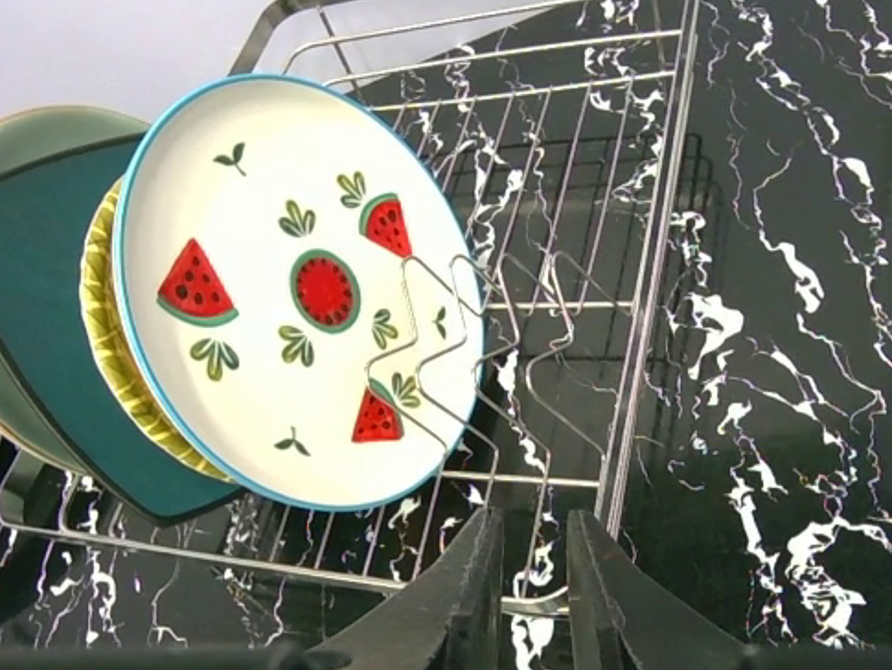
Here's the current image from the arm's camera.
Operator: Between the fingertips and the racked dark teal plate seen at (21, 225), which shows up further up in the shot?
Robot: the racked dark teal plate seen at (21, 225)
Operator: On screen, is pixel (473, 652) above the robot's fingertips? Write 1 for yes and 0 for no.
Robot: 0
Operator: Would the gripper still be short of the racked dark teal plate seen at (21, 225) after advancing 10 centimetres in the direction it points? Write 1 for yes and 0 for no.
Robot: 1
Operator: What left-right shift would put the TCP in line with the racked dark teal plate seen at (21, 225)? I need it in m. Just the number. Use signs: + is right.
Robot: -0.232
